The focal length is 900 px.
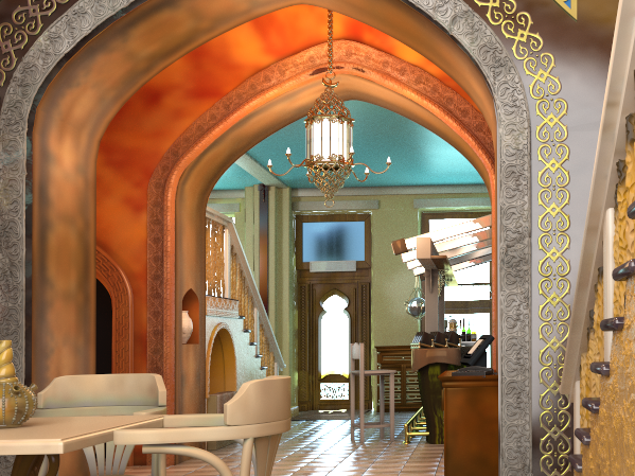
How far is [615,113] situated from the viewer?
3.75m

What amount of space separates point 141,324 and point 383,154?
19.4 ft

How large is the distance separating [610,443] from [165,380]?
7405 mm

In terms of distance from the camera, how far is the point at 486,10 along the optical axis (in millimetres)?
7060

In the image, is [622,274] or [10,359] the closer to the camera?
[622,274]

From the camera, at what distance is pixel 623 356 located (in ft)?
10.7

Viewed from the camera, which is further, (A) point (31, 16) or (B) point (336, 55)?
(B) point (336, 55)

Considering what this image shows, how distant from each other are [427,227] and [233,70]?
814 cm

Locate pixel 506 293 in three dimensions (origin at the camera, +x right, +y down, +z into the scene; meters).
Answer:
(1.41, 0.41, 6.67)

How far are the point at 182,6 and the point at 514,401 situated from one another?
13.8 ft

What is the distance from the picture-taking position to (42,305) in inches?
299

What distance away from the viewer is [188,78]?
1082 cm

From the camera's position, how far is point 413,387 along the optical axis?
17.1 metres

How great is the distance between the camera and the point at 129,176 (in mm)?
10823

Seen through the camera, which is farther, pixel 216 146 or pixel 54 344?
pixel 216 146

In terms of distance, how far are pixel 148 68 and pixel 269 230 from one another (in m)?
9.53

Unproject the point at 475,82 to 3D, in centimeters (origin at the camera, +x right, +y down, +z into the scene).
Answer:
(127, -128, 745)

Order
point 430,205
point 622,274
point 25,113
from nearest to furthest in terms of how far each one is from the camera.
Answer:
point 622,274
point 25,113
point 430,205

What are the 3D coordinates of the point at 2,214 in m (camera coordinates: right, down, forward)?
(-2.34, -0.15, 7.43)

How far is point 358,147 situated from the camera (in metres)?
14.7

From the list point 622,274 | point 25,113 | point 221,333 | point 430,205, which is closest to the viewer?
point 622,274

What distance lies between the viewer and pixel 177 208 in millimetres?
10798

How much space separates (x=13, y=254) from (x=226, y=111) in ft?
12.7
